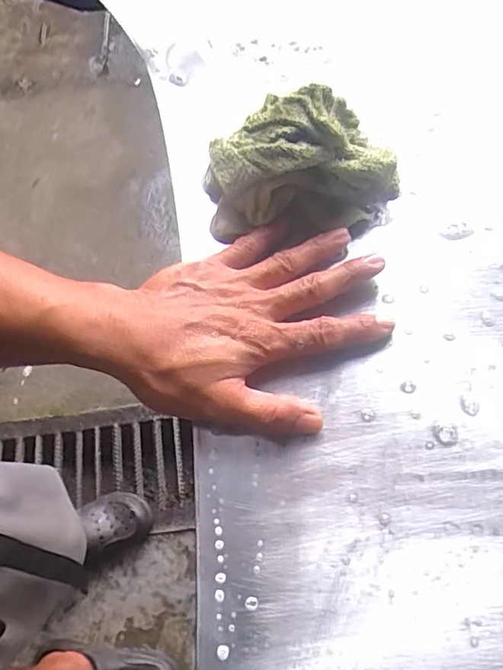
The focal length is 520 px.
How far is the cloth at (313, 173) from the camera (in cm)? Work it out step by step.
Edge pixels: (204, 176), (399, 175)
True size ~ 13.3 cm
Size in the image = sqrt((399 - 204)**2 + (176 - 175)**2) = 195 px
Depth = focal length * true size / size in the image = 520 * 13.3 / 195 = 35.5 cm
